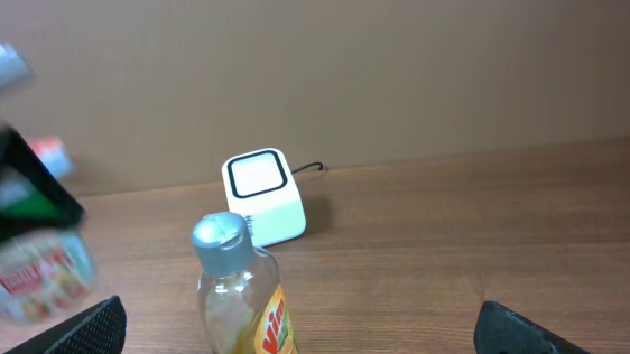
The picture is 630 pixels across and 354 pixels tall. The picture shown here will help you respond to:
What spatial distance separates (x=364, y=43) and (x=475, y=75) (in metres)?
0.167

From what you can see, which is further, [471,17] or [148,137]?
[148,137]

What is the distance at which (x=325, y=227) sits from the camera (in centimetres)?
47.7

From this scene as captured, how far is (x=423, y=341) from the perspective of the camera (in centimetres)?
29.9

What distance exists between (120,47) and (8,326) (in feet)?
1.405

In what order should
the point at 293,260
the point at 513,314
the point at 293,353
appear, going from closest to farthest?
the point at 513,314 < the point at 293,353 < the point at 293,260

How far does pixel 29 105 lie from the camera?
65.9cm

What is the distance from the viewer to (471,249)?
391 millimetres

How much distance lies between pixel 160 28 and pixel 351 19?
29.4 cm

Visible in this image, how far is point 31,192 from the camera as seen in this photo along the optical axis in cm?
21.6

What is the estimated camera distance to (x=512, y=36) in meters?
0.502

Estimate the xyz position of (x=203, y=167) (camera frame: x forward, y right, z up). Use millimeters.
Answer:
(673, -209, 17)

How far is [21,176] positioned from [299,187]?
415 millimetres

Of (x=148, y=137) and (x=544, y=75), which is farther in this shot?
(x=148, y=137)

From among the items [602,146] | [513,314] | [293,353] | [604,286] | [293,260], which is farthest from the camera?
[602,146]

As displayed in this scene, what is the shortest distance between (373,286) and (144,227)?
0.391 meters

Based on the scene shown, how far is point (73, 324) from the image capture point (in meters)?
0.073

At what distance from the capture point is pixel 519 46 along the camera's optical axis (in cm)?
50.8

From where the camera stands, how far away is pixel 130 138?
66.5 centimetres

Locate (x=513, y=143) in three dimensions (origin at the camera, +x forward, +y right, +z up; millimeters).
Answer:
(577, 309, 51)

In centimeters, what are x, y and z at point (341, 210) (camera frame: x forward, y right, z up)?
(51.1, 3.6, -4.7)

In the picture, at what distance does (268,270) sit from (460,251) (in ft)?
0.869

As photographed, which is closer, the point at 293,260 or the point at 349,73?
the point at 293,260
